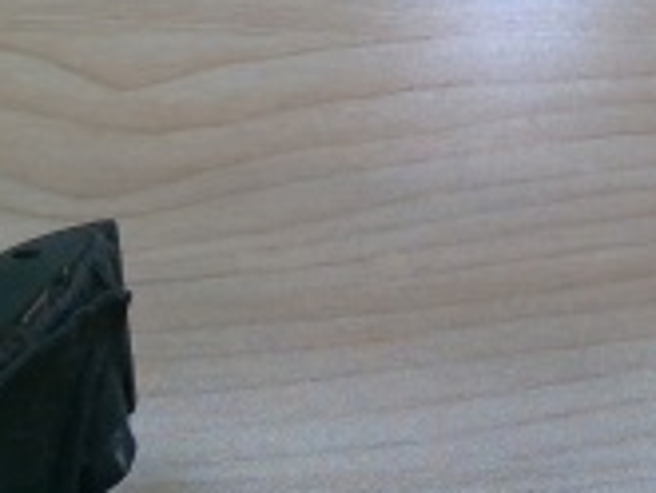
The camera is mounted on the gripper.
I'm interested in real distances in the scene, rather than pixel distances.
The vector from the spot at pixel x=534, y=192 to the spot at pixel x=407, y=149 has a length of 2.3 centimeters.
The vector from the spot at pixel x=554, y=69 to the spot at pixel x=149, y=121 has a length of 7.6 centimeters.
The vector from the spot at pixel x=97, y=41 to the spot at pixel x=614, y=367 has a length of 10.7 centimeters.
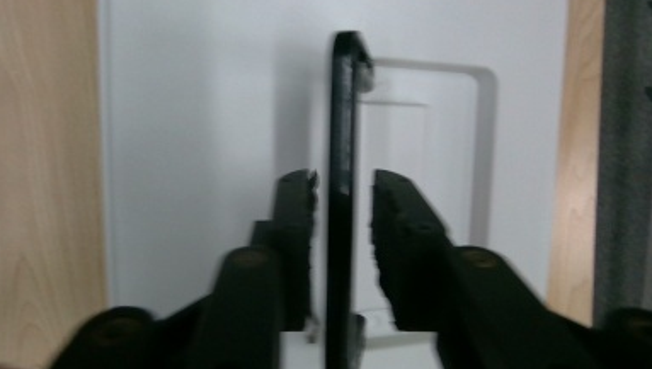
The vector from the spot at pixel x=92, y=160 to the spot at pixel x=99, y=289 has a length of 9.0 centimeters.
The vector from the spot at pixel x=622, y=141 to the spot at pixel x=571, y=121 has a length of 107.6 centimeters.
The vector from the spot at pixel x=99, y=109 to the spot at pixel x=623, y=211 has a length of 144.7 centimeters.
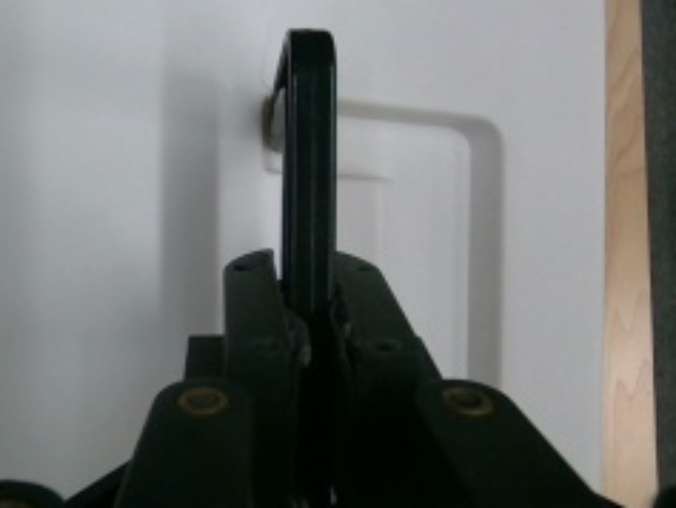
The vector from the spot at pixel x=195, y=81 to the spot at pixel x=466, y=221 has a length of 10.6 centimeters.
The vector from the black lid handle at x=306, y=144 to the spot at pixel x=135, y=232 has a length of 9.6 centimeters.
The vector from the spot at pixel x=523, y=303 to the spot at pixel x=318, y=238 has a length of 15.1 centimeters.
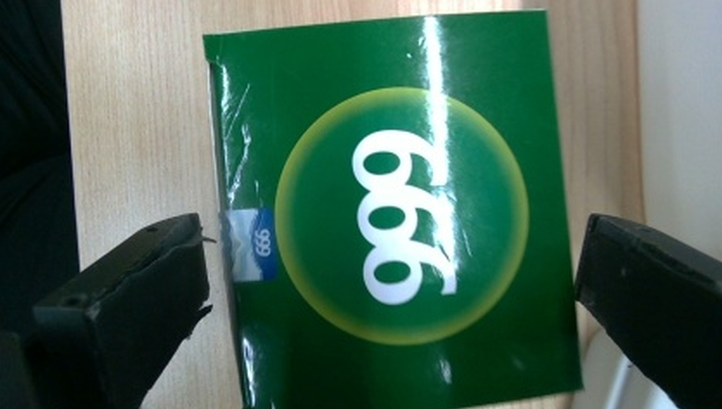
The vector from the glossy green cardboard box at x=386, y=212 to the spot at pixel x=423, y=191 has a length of 0.9 centimeters.
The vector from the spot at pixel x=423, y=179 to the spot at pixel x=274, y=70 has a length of 3.9 centimeters.
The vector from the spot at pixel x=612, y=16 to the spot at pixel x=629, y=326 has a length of 14.7 centimeters.
